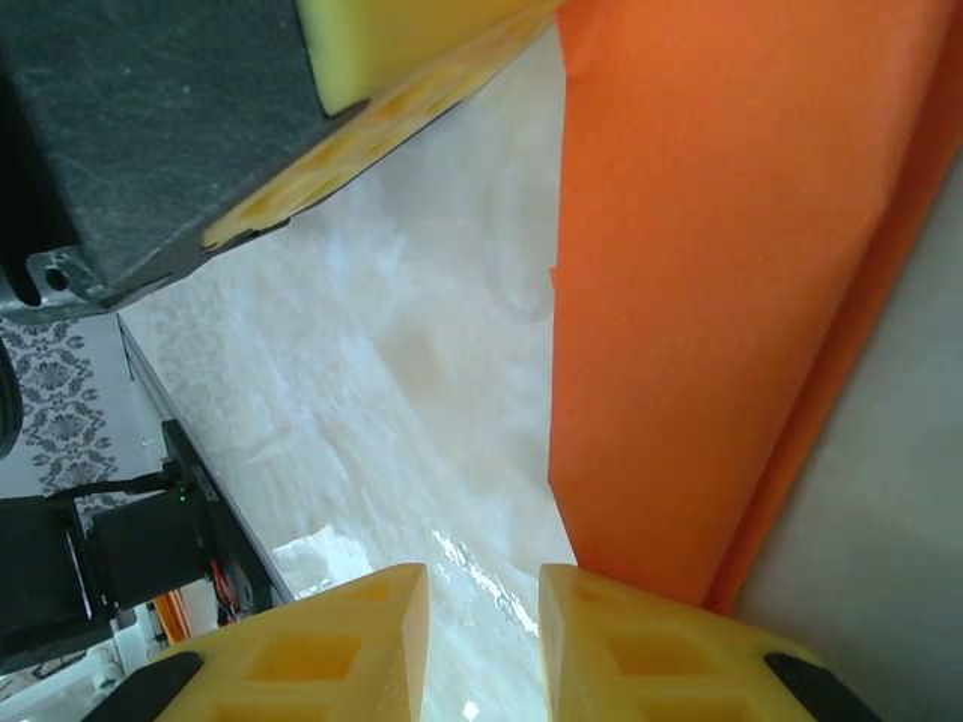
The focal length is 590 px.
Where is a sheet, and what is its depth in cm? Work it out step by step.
Pixel: (707, 271)
Edges: (555, 302), (880, 307)
Apparent size = sqrt((880 - 555)**2 + (307 - 302)**2) = 325 px
Real size ~ 3.9 cm
Depth = focal length * real size / apparent size = 590 * 3.9 / 325 = 7.1 cm
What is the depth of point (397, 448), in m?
0.149
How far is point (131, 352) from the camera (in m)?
0.575
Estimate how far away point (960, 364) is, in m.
0.053
